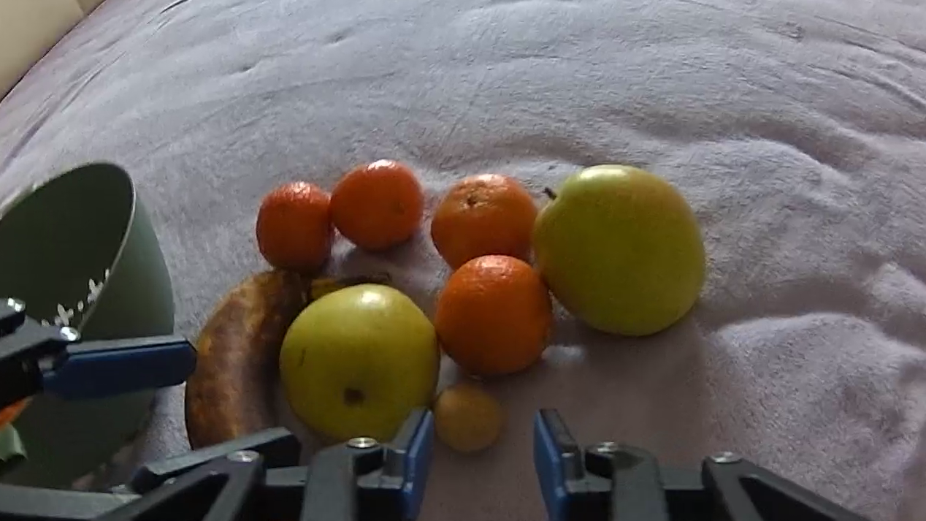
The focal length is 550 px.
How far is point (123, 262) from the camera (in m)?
0.19
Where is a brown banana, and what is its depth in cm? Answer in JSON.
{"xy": [237, 354], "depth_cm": 21.1}
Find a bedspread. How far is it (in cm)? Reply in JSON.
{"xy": [712, 18], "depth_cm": 35.9}
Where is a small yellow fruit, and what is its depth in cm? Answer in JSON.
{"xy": [467, 416], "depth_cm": 18.6}
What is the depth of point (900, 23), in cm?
33.6
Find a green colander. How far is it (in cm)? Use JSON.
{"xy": [66, 267], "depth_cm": 28.6}
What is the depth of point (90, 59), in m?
0.73
